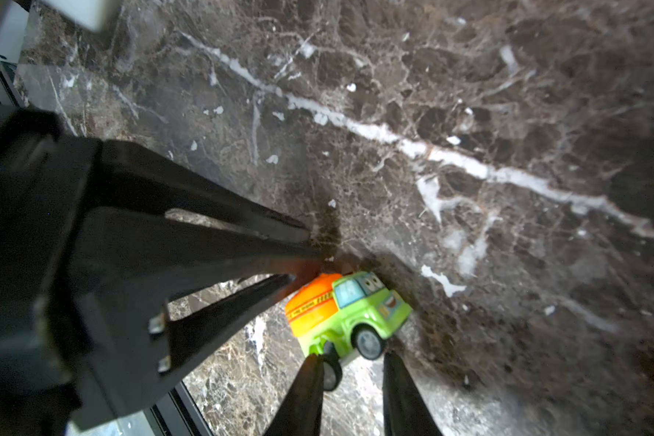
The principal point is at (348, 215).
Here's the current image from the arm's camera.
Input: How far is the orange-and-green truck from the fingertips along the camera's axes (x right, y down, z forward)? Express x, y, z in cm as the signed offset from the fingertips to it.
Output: (-0.2, -1.7, 0.1)
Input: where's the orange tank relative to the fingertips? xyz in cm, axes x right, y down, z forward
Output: (-1.6, -1.7, 0.9)
